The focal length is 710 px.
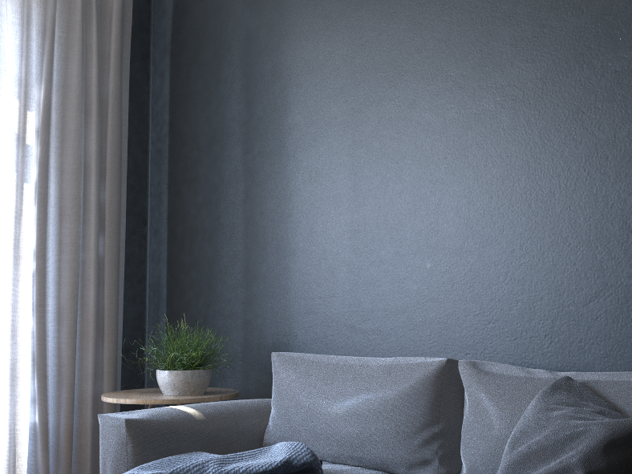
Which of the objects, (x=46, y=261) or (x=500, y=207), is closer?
(x=500, y=207)

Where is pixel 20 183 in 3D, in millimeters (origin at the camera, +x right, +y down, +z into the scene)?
(-1390, -251, 3425)

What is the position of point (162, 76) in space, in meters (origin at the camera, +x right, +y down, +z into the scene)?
(-0.87, -0.91, 4.14)

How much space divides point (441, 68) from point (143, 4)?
2232mm

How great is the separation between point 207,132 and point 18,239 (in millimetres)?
1070

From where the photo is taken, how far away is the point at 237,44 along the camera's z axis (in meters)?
3.67

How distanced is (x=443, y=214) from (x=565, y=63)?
674mm

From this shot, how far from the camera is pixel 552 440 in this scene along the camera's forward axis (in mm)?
1577

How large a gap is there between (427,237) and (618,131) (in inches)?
31.2

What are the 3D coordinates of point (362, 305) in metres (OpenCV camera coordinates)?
(0.19, 0.28, 2.91)

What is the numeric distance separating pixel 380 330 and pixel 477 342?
0.45 m

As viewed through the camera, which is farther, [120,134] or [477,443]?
[120,134]

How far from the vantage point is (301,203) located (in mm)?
3223

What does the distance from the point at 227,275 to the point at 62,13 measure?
1567mm

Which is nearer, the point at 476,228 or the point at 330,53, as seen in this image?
the point at 476,228

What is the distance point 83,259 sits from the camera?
363 cm

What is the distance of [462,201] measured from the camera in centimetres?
261

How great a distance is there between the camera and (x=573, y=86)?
2340 mm

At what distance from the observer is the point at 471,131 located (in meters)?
2.61

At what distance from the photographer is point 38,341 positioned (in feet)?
11.1

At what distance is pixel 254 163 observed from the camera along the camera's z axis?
3.49 m

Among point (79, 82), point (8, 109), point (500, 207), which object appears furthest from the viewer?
point (79, 82)

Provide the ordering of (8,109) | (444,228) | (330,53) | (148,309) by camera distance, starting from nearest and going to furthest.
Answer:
(444,228) → (330,53) → (8,109) → (148,309)
